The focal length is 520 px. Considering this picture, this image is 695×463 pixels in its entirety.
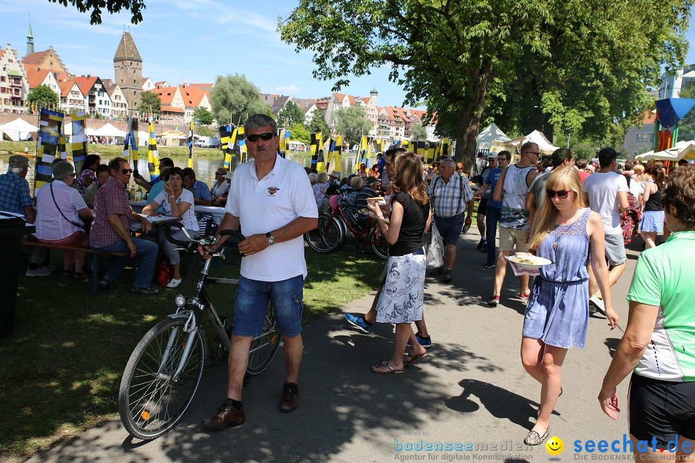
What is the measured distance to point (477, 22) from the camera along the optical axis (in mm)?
14531

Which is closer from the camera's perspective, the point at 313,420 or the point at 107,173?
the point at 313,420

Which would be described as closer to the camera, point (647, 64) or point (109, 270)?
point (109, 270)

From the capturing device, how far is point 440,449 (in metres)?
3.39

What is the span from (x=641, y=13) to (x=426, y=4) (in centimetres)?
1320

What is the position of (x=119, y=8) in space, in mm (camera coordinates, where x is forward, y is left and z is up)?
(7277, 3164, 3093)

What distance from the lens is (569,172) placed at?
11.3 ft

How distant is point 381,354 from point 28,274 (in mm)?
4884

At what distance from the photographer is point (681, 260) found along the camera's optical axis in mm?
2105

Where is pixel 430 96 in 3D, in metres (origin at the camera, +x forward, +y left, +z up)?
(19.53, -3.10, 5.02)

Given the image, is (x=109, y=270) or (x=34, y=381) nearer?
(x=34, y=381)

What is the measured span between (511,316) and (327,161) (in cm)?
1062

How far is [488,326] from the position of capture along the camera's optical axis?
588cm

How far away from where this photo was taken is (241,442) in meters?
3.29

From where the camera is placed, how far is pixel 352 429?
11.6 feet

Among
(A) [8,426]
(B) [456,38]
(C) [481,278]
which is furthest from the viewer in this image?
(B) [456,38]

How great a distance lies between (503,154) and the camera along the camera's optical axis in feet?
33.7

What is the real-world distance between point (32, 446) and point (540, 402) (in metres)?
3.23

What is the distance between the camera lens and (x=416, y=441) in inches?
136

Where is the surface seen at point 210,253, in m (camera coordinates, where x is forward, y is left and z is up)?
(3.37, 0.88, -0.14)

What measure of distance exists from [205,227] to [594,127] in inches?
1309

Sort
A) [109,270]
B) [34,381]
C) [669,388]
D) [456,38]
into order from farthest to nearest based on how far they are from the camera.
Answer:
[456,38], [109,270], [34,381], [669,388]

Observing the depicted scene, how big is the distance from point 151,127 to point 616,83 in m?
26.1
